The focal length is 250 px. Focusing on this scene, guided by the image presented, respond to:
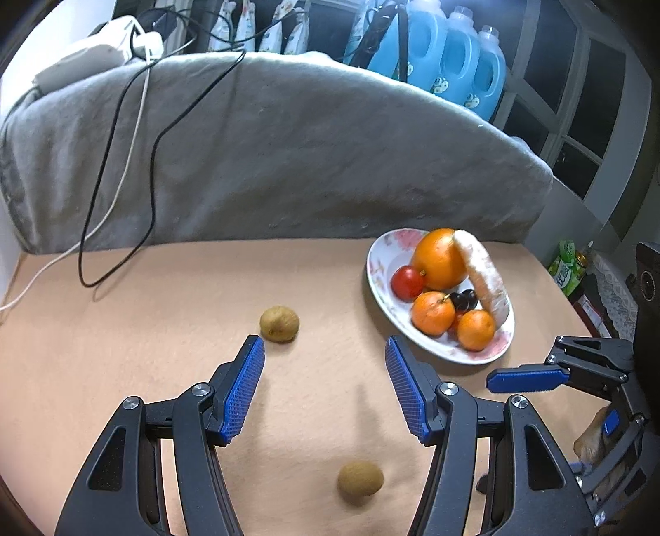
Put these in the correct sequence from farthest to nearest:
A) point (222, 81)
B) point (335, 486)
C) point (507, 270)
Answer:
point (507, 270) > point (222, 81) > point (335, 486)

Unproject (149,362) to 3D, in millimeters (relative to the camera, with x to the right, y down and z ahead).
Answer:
(-132, 66, 149)

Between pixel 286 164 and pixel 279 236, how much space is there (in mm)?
87

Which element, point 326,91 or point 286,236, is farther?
point 286,236

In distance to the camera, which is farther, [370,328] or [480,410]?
[370,328]

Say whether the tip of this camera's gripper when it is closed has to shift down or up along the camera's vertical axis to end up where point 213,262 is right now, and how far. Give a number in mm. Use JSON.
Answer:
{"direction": "up", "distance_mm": 47}

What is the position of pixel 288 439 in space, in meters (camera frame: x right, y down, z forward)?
(-0.024, 0.108, 0.140)

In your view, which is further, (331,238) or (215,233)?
(331,238)

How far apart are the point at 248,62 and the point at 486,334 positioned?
0.29 metres

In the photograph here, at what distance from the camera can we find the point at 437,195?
0.940ft

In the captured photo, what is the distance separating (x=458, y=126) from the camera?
21.8 cm

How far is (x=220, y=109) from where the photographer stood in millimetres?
161

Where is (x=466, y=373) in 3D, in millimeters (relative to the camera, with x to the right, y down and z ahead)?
(132, 93, 198)

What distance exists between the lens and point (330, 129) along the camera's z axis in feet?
0.65

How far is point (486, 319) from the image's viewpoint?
18.2 centimetres

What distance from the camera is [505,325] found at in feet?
0.70

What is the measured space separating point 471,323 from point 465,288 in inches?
4.05

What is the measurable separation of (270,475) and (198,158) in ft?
0.82

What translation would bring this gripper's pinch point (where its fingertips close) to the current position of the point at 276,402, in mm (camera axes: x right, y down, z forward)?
(-33, 54, 27)

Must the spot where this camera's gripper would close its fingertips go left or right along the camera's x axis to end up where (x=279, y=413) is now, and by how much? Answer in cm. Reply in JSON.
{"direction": "left", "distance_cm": 3.1}

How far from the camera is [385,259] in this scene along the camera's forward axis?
25.8cm

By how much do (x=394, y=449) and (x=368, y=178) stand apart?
24.7 cm

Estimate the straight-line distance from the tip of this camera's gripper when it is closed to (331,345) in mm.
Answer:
72

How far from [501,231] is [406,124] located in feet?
0.97

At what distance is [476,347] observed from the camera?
0.602ft

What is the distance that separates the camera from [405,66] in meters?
0.27

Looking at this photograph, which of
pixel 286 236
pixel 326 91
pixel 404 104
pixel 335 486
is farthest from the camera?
pixel 286 236
